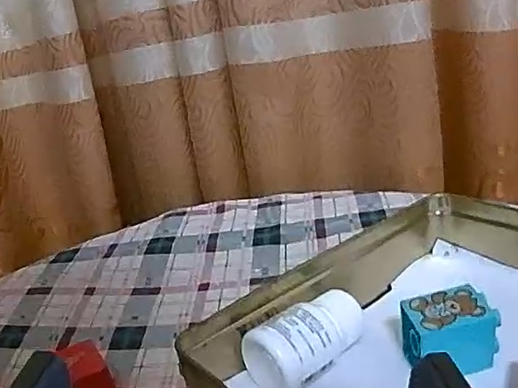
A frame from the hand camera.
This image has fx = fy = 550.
> If a person looks straight into the lens, is the blue cube @ (456, 321) on their left side relative to the white bottle @ (287, 349)?
Yes
> If the box drawn around the white bottle @ (287, 349) is expanded until it covers the blue cube @ (456, 321) too, which vertical edge of the box stays where it was, the right or left one?
Left
